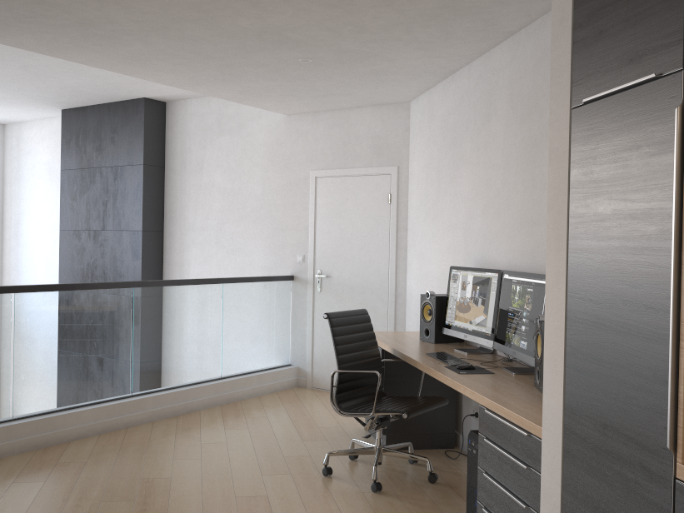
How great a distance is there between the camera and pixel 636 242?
2.20m

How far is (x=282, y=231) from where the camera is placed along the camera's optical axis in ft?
24.3

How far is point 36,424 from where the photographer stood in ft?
16.1

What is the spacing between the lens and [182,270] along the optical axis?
8.20 meters

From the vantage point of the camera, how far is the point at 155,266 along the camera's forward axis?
27.1 feet

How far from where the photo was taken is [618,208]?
7.52ft

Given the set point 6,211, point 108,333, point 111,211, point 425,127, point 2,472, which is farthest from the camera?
point 6,211

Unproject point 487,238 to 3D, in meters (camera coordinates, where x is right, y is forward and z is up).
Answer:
(0.94, 4.83, 0.12)

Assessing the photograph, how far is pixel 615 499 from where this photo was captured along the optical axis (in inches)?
90.0

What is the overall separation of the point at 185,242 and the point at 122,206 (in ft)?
2.82

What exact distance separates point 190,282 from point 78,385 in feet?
4.23

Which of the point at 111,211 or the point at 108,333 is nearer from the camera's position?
the point at 108,333

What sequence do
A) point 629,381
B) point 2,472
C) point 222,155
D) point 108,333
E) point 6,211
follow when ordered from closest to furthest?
point 629,381 → point 2,472 → point 108,333 → point 222,155 → point 6,211

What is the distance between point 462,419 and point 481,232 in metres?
1.33

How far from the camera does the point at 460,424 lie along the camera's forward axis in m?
5.26

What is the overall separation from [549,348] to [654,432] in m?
0.64

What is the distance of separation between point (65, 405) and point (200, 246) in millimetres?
3120

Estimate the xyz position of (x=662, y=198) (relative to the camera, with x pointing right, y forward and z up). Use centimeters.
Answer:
(89, 208, 16)

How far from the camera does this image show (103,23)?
4.34m

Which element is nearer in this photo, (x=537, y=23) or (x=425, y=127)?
(x=537, y=23)

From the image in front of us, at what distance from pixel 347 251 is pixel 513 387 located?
3.58 metres

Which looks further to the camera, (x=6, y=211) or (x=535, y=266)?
(x=6, y=211)

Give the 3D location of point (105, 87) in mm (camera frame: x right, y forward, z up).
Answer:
(-2451, 7562, 1756)
